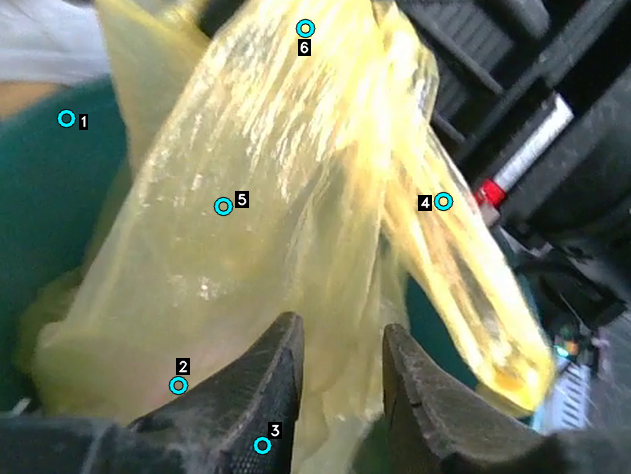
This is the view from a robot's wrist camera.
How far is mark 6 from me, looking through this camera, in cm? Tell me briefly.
Maybe 12.2 centimetres.
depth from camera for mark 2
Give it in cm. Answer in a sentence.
Its depth is about 18.6 centimetres.
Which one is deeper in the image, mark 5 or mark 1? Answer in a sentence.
Mark 1, it's more distant.
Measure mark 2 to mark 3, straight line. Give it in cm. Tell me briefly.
Just about 11.4 centimetres.
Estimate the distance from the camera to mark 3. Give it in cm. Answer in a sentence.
It's about 8.0 centimetres away.
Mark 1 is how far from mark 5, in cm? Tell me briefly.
Around 13.2 centimetres.
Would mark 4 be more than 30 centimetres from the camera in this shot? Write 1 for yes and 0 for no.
0
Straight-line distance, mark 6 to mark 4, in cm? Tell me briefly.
Approximately 5.6 centimetres.
